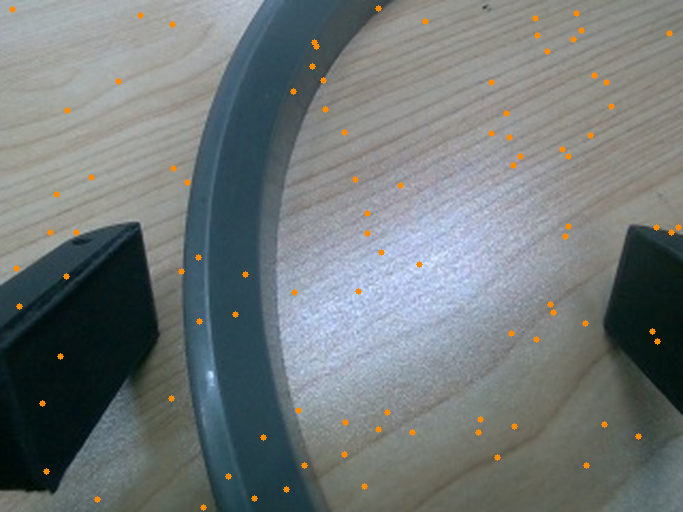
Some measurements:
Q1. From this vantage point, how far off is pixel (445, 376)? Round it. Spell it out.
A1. nine centimetres

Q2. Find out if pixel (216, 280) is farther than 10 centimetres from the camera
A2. no

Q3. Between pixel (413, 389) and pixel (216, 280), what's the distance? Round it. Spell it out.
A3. four centimetres

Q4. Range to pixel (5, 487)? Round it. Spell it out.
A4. six centimetres

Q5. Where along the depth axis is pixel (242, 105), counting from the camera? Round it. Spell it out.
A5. nine centimetres

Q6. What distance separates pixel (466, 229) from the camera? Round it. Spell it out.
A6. ten centimetres

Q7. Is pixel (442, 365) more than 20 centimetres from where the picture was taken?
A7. no

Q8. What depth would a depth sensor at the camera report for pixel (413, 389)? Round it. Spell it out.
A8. nine centimetres

